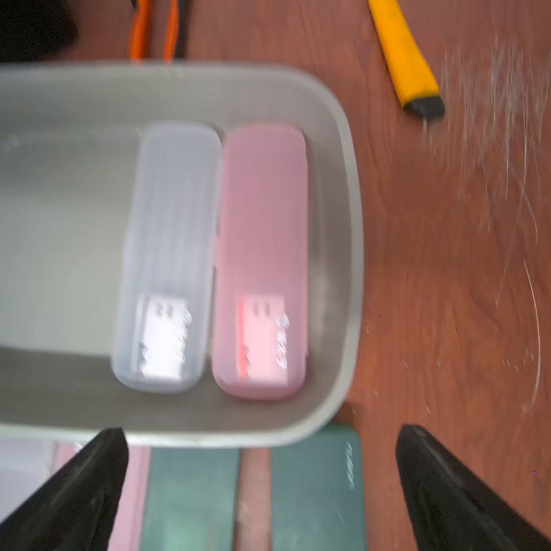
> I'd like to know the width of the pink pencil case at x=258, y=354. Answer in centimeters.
7.1 centimeters
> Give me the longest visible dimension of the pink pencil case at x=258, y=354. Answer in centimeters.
20.5 centimeters
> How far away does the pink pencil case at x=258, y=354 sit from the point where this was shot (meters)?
0.231 meters
